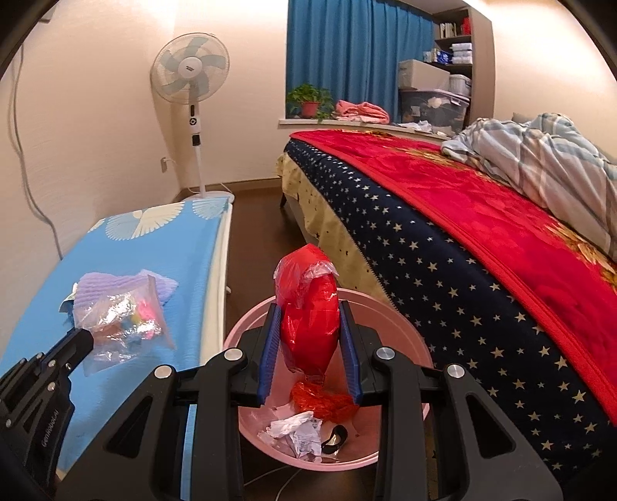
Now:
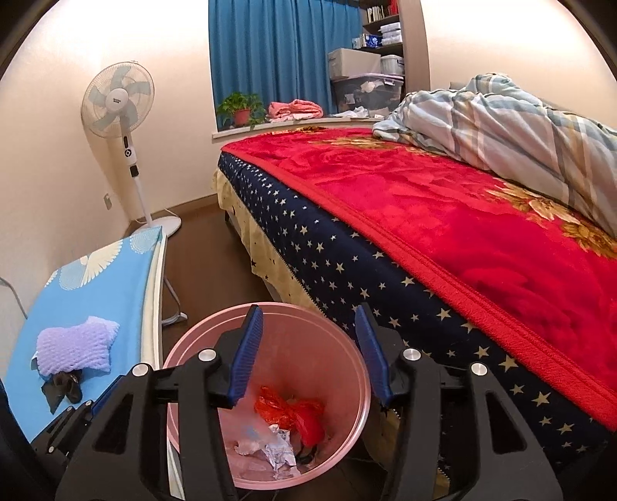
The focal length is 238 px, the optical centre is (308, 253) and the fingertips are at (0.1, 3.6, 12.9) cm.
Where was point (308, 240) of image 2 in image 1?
[401, 237]
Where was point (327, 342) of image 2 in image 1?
[392, 335]
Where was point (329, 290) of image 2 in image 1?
[412, 287]
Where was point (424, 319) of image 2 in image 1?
[504, 319]
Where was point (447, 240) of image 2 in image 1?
[524, 260]
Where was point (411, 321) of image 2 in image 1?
[493, 320]
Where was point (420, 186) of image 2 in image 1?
[497, 210]
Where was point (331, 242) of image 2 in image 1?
[427, 242]
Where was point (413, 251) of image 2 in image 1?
[500, 263]
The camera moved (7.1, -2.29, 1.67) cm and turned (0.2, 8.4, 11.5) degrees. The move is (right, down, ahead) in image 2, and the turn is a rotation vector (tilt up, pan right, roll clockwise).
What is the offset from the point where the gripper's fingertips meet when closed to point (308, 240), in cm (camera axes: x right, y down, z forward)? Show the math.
Same point in image 1: (401, 237)
Lens distortion: too large to triangulate
Depth ≈ 29.2 cm
Right of the camera = (x − centre x) × depth ÷ focal length = (308 − 308) × 29.2 ÷ 238 = 0.0 cm
Down from the camera = (y − centre y) × depth ÷ focal length = (240 − 253) × 29.2 ÷ 238 = -1.6 cm
Offset = (right, down, depth) − fingertips = (0.0, -1.6, 29.2) − (0.1, 3.6, 12.9) = (-0.1, -5.2, 16.3) cm
Is that point where the fingertips would close? no
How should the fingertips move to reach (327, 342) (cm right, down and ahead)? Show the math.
Same point in image 1: (392, 335)
Lens distortion: too large to triangulate
Depth ≈ 30.7 cm
Right of the camera ≈ 2.6 cm
Down from the camera ≈ 12.2 cm
Offset = (right, down, depth) − fingertips = (2.6, 12.2, 30.7) − (0.1, 3.6, 12.9) = (2.5, 8.6, 17.8) cm
Is that point where the fingertips would close? no
